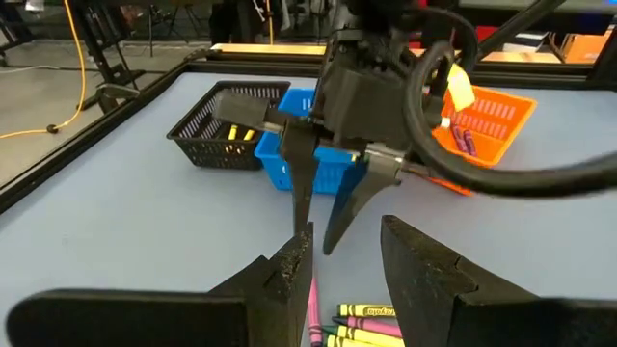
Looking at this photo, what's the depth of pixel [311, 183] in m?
The camera is 0.222 m from pixel [311, 183].
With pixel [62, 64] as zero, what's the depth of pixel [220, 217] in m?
Estimated -2.767 m.
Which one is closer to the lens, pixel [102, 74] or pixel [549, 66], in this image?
Pixel [549, 66] is the nearer one.
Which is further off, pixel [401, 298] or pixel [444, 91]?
Pixel [444, 91] is deeper.
